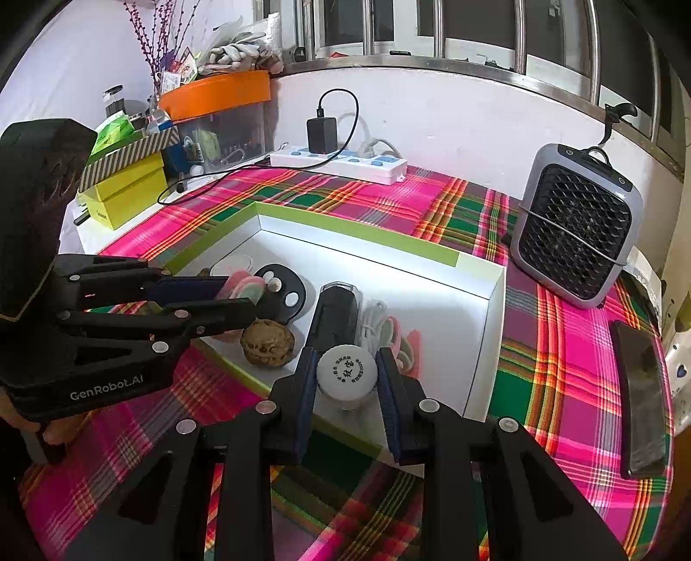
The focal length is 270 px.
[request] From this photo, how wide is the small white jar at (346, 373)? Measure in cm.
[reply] 2.6 centimetres
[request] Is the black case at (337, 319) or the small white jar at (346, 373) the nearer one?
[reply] the small white jar
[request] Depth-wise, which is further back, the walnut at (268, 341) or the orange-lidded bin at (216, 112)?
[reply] the orange-lidded bin
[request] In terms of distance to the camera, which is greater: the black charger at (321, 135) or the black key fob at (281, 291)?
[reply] the black charger
